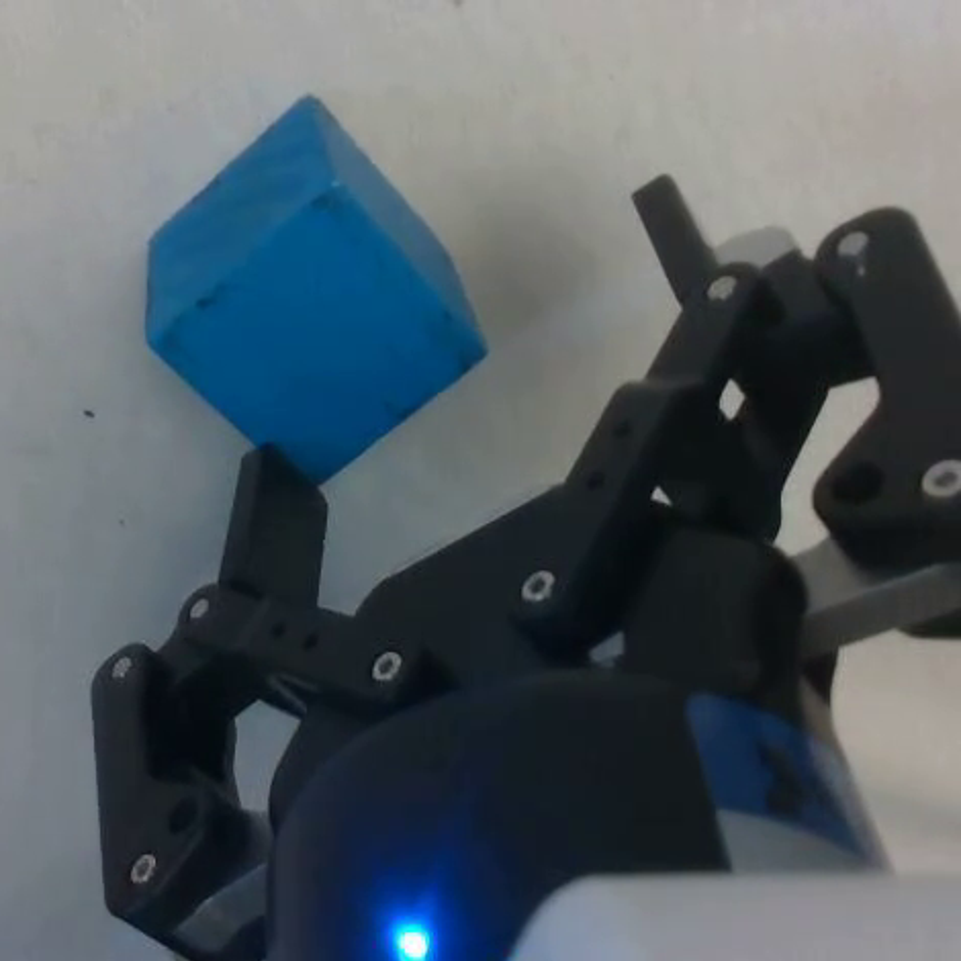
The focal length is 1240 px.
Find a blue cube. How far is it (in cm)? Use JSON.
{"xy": [311, 289], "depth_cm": 23.5}
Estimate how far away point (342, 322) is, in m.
0.240
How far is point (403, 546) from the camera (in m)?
0.334
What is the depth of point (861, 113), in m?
0.278
